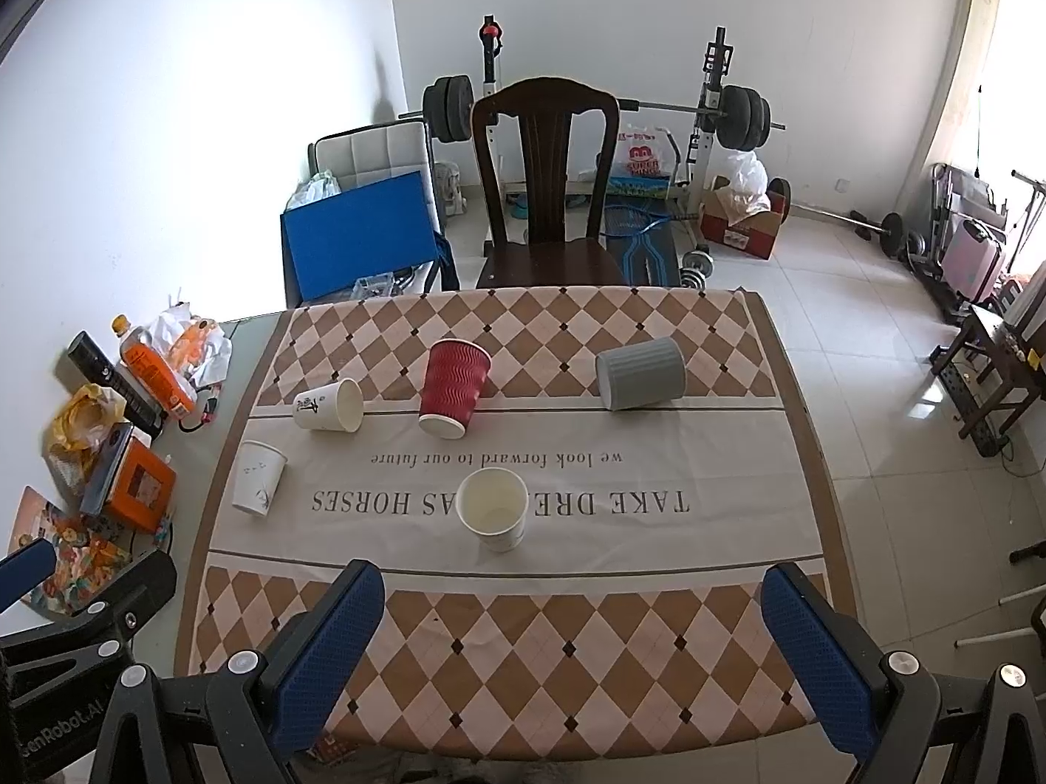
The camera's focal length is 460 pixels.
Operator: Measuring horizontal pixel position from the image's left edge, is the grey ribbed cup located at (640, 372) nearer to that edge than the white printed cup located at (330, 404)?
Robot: no
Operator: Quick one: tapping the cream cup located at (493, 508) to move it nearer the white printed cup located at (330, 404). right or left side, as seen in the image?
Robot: right
